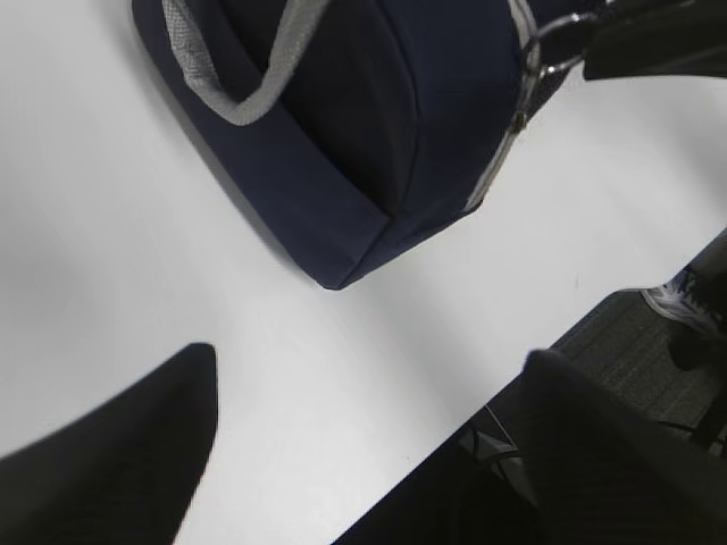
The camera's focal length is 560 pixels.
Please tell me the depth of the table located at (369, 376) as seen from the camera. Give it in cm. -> 36.7
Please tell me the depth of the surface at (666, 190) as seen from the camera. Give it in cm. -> 46.5
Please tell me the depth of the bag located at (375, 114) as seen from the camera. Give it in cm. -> 21.5
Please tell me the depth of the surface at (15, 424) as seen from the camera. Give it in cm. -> 31.0
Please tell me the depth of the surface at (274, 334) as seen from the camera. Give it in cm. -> 35.6
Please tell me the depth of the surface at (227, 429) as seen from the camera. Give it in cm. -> 33.7
